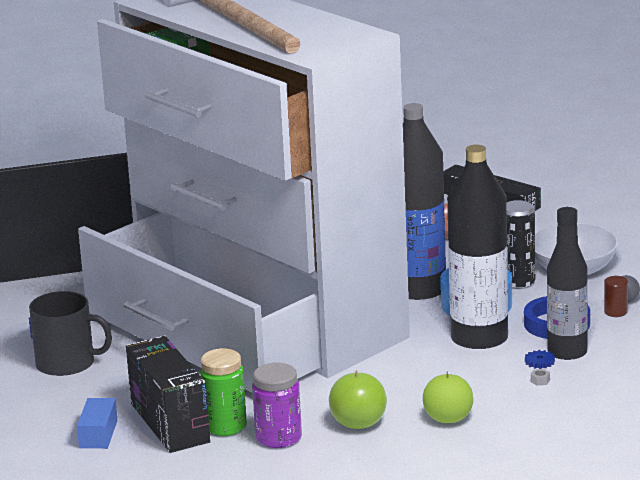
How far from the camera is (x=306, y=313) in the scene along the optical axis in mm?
3391

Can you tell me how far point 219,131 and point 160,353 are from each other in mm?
332

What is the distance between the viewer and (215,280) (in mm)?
3667

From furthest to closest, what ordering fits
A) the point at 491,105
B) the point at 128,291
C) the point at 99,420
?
the point at 491,105 > the point at 128,291 > the point at 99,420

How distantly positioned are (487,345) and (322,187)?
0.390 metres

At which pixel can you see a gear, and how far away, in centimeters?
(539, 359), 344.3 centimeters

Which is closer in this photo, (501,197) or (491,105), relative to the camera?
(501,197)

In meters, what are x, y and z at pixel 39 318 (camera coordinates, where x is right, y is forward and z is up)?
(-0.418, 3.450, -0.117)

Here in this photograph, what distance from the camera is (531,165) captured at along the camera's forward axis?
4110 millimetres

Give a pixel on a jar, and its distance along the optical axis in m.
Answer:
(276, 405), 3.224 m

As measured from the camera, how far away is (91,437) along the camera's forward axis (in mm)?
3275

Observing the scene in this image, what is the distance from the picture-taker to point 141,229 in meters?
3.662

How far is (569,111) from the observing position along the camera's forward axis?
432.8 cm

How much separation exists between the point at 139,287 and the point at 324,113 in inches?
17.57

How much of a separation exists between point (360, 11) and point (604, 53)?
570mm

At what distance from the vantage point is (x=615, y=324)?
139.76 inches

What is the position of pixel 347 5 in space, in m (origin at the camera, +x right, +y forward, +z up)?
(0.058, 4.916, 0.498)

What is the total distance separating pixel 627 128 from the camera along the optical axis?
4.242 metres

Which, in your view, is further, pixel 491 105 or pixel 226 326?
pixel 491 105
